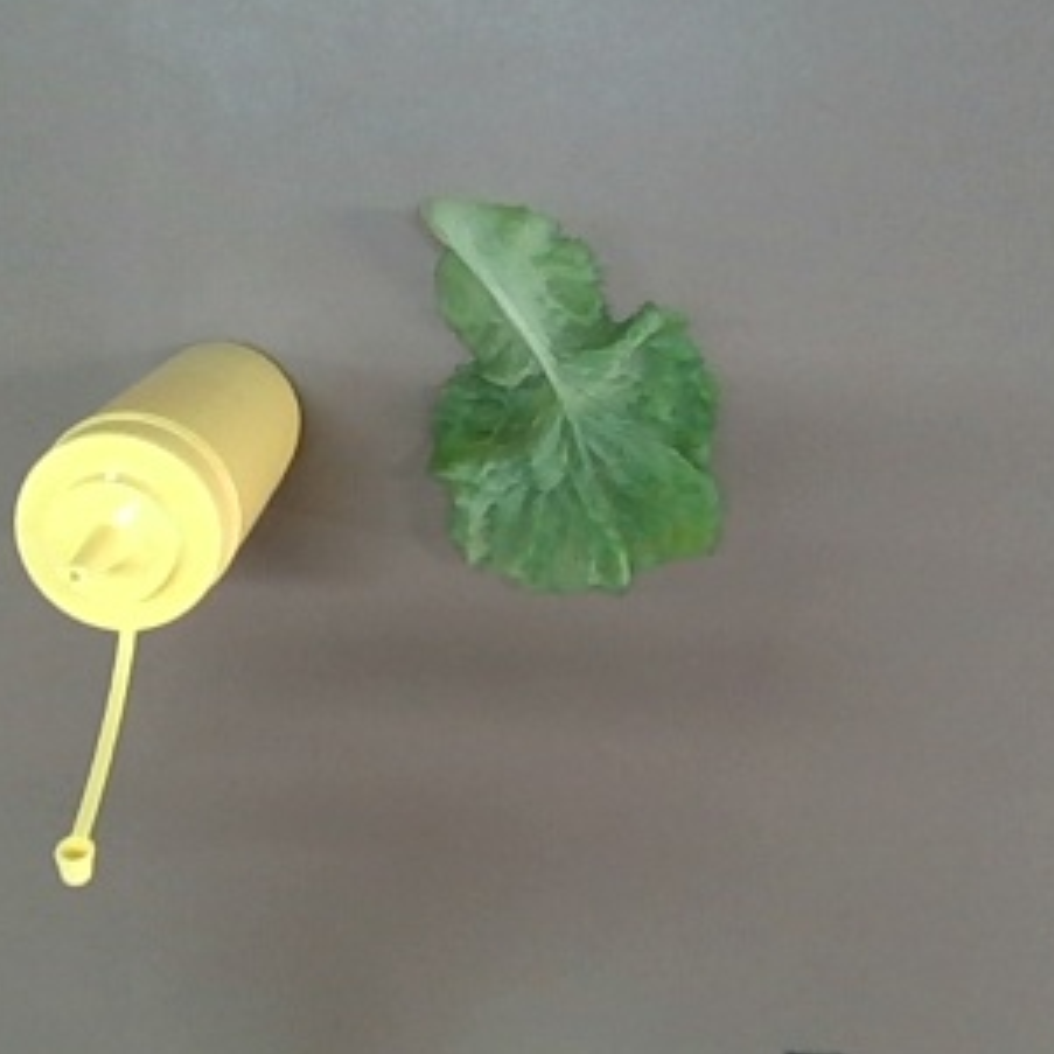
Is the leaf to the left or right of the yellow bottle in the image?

Right

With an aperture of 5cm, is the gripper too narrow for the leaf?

Yep

